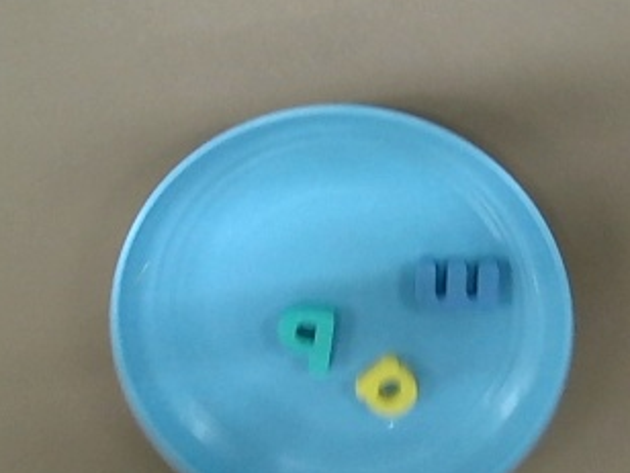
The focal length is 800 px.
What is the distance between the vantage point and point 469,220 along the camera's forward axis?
0.341 meters

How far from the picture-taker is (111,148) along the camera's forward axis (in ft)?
1.156

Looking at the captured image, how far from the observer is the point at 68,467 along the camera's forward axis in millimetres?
400

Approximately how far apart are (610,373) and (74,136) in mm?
266

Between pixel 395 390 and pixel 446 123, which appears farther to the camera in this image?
pixel 395 390

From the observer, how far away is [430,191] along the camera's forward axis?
13.35 inches

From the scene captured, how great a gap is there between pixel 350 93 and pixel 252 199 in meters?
0.063

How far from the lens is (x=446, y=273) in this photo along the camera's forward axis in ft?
1.135

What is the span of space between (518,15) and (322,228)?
0.123m

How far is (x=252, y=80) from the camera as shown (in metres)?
0.339

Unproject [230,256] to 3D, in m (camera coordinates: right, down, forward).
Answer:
(-0.037, 0.009, 0.356)

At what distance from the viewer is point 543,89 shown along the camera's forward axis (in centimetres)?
33.1

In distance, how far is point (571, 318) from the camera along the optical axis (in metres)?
0.332

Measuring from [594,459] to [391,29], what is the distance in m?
0.224

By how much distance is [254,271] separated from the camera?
1.173ft

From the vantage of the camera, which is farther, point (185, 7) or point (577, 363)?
point (577, 363)

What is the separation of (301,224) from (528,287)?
10.3 centimetres

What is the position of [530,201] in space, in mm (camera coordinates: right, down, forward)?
(87, -14, 316)

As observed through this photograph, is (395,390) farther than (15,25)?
Yes

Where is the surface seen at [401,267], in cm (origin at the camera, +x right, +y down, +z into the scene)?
(3.9, 1.3, 35.2)

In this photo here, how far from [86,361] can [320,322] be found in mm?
116
